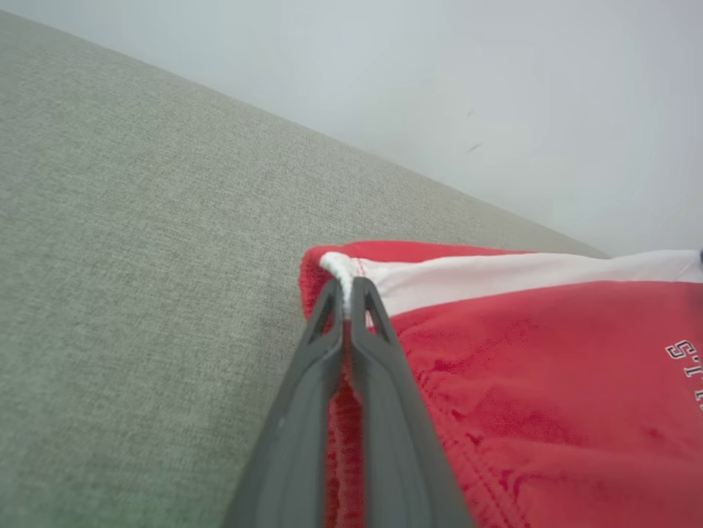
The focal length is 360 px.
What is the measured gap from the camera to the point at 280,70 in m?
0.41

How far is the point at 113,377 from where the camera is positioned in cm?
10.6

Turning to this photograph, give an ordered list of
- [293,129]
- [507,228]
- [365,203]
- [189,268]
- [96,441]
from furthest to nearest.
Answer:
[507,228] → [293,129] → [365,203] → [189,268] → [96,441]

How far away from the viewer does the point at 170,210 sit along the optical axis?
16.1cm

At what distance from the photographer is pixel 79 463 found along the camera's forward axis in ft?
0.29

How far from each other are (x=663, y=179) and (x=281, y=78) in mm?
550

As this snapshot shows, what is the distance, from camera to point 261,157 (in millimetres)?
227

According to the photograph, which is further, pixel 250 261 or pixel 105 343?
pixel 250 261

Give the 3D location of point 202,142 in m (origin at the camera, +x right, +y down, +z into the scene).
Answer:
(-0.088, -0.072, 0.209)

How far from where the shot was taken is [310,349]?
79 millimetres

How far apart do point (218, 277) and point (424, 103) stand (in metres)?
0.39

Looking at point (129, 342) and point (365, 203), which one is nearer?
point (129, 342)

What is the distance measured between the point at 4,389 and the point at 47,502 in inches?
1.36

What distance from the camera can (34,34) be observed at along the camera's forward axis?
22.4cm

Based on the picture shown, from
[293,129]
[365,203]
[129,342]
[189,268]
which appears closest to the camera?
[129,342]

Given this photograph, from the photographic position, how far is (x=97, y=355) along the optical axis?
0.11 meters

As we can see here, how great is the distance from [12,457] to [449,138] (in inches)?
19.42

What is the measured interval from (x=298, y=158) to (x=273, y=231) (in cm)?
8.8

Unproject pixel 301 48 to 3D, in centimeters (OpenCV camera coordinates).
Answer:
(-5.6, -24.1, 40.0)

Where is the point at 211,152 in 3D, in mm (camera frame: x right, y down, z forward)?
(-81, -65, 206)

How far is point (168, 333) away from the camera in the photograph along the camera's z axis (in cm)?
12.3

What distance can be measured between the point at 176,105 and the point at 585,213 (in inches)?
22.51

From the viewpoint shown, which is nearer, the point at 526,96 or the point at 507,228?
the point at 507,228
